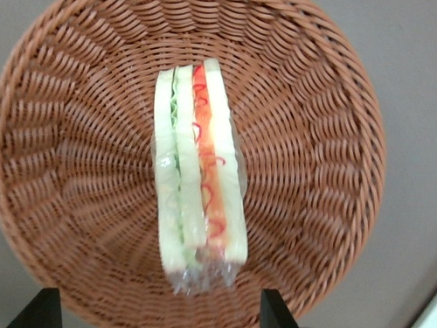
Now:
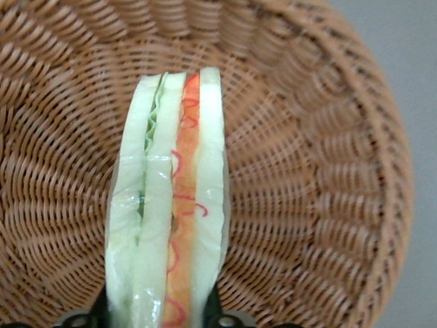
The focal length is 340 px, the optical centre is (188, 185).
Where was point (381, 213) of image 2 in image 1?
[361, 150]
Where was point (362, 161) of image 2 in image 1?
[342, 111]
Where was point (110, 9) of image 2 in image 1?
[133, 16]
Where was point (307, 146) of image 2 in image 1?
[299, 107]
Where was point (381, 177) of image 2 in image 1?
[357, 121]
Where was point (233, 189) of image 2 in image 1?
[243, 147]
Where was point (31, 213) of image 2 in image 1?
[84, 186]
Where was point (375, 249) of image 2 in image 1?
[360, 180]
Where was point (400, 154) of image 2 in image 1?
[370, 101]
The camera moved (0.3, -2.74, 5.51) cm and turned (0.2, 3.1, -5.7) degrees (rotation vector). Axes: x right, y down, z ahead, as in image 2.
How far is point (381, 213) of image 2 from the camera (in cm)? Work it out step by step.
In image 1: (361, 150)
Lens distortion: small
With the camera's turn undone = (361, 150) rotated by (-0.2, -3.1, 5.7) degrees = (341, 168)
Disparity in y = 168 - 213 = -45 px
Pixels from centre = 168 - 185 = -17 px
Depth = (focal length · move down - pixels from centre · move ahead) / disparity = (340 · (-2.74) - (-17) · 5.51) / (-45) = (-931.6 - (-93.67)) / (-45) = -837.93 / (-45) = 18.6 cm
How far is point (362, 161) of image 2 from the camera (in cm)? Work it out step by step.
In image 1: (342, 111)
Lens distortion: small
With the camera's turn undone = (342, 111) rotated by (-0.2, -3.1, 5.7) degrees = (327, 128)
Disparity in x = 327 - 362 = -35 px
Pixels from centre = 327 - 188 = 139 px
Depth = (focal length · move right - pixels from centre · move ahead) / disparity = (340 · 0.3 - 139 · 5.51) / (-35) = (102 - 765.89) / (-35) = -663.89 / (-35) = 19.0 cm
